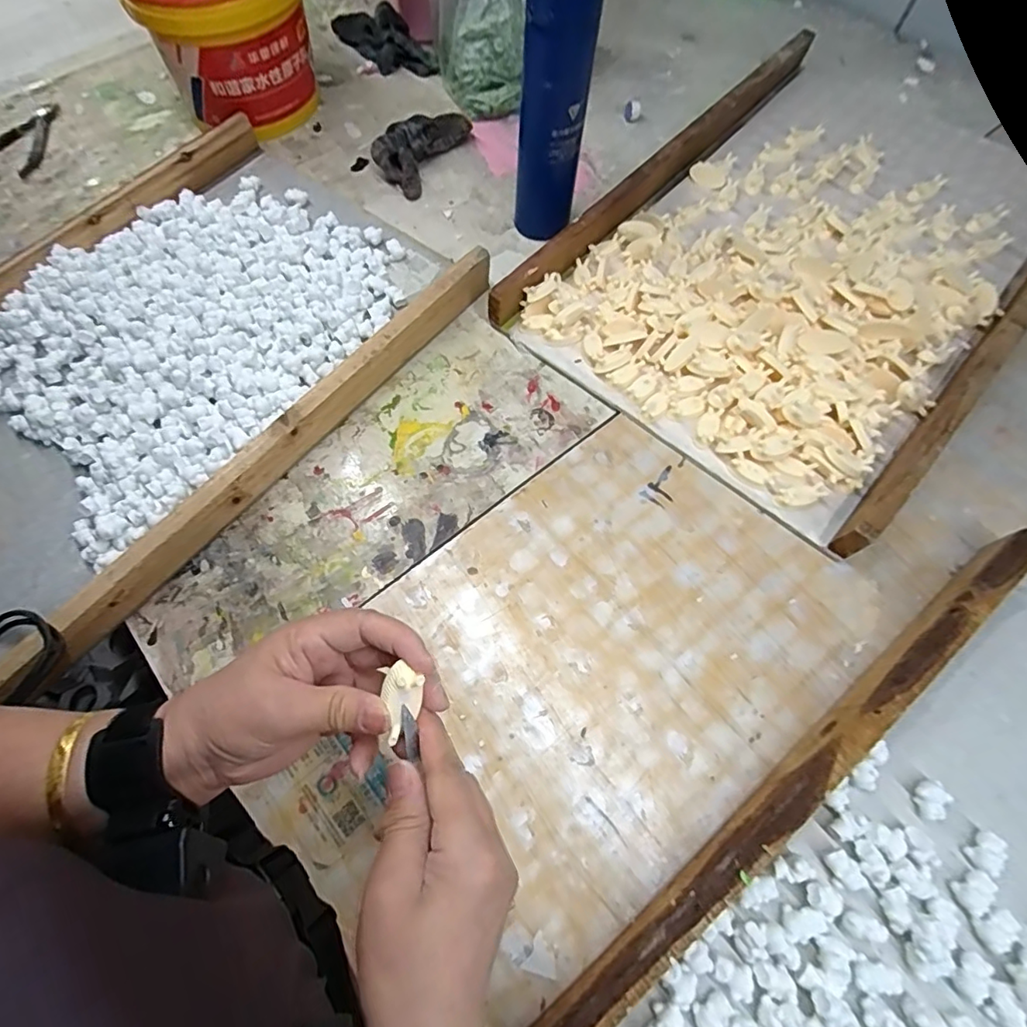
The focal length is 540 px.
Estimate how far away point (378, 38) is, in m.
0.74
